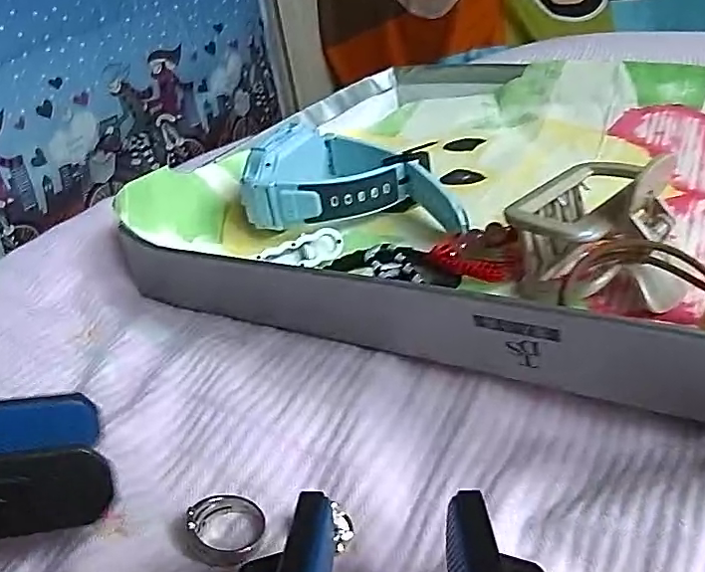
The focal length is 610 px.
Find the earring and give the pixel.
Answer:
(345,523)

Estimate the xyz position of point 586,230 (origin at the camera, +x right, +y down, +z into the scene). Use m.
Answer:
(0.070, -0.018, 0.174)

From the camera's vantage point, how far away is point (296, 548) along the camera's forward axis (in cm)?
9.7

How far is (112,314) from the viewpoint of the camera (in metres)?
0.25

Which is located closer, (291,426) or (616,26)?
(291,426)

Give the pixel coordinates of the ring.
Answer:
[224, 527]

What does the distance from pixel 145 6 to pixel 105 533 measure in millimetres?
1053

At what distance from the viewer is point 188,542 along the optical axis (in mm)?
142

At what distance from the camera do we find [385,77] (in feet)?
1.34

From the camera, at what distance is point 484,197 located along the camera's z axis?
0.28 metres

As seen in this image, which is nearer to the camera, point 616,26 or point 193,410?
point 193,410

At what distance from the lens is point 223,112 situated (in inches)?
45.63

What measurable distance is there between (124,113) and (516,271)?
36.56 inches

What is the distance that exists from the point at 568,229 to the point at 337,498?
10.3 centimetres

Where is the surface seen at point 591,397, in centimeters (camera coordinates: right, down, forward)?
(6.6, 3.0, 15.8)

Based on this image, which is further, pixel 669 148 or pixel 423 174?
pixel 669 148

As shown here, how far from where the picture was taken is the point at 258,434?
0.583ft

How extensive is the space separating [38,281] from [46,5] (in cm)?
79.0

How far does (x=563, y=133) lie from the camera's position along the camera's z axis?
0.33 meters
